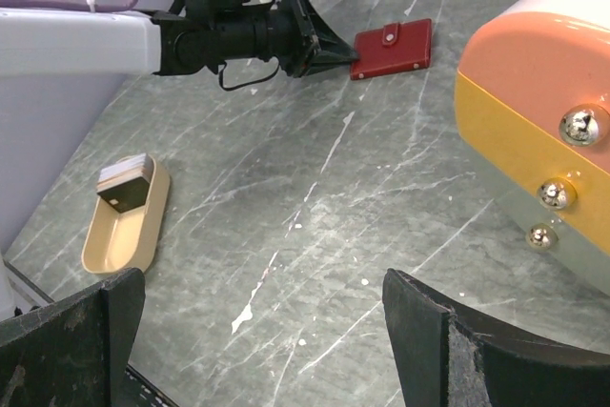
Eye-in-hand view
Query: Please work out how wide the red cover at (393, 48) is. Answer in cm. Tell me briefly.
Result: The span of the red cover at (393, 48) from edge to edge is 9.5 cm.
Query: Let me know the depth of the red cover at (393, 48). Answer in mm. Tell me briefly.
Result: From the viewpoint of this photo, the red cover at (393, 48) is 553 mm away.
